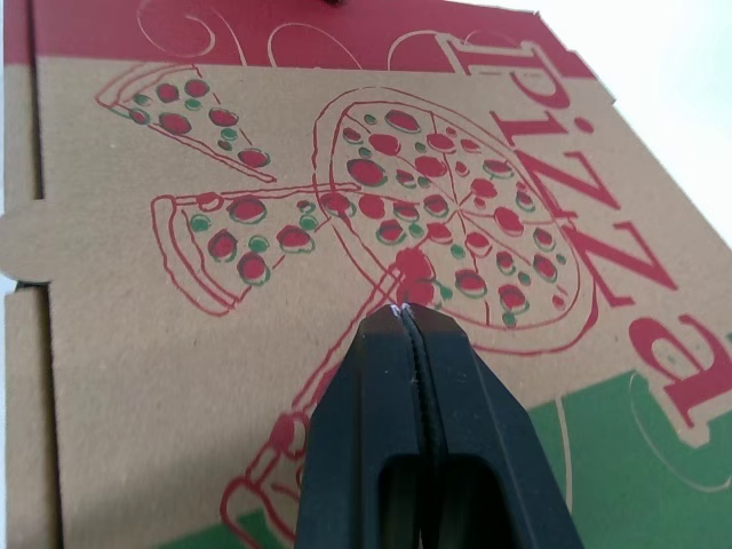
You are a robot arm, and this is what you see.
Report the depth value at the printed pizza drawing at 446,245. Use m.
About 0.127 metres from the camera.

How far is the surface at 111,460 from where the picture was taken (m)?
Estimated at 0.078 metres.

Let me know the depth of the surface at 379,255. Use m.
It's about 0.118 metres away.

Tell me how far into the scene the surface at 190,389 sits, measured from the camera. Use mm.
It's roughly 87 millimetres from the lens.

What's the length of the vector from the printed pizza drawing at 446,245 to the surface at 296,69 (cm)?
My estimate is 7.6 centimetres.

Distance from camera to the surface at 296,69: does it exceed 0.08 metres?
yep

